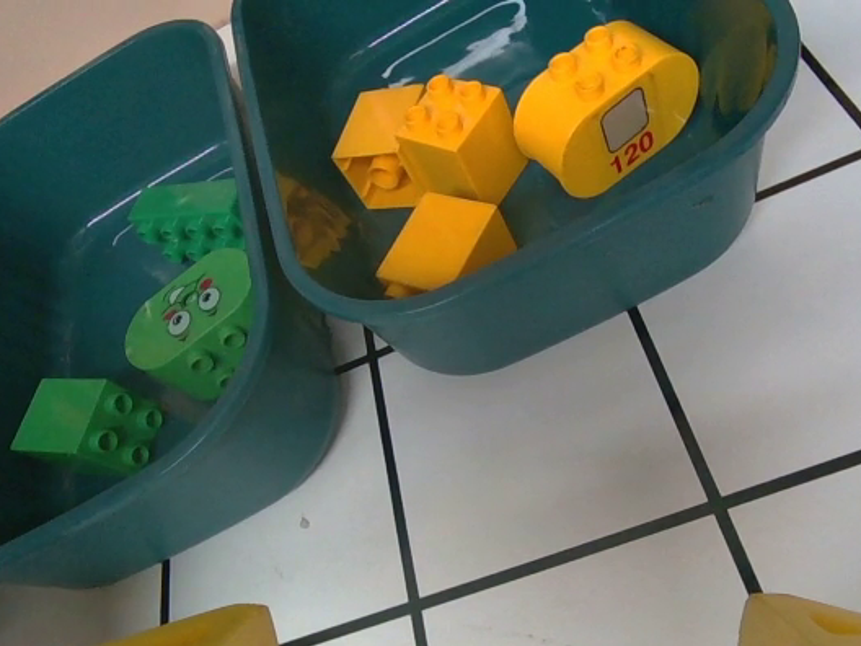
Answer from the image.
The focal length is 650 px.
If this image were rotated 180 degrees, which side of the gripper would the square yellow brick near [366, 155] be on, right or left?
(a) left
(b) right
b

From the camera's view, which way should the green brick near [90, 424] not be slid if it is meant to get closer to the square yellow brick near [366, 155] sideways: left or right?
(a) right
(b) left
b

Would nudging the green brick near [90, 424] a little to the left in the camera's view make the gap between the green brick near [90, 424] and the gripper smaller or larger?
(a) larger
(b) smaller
a

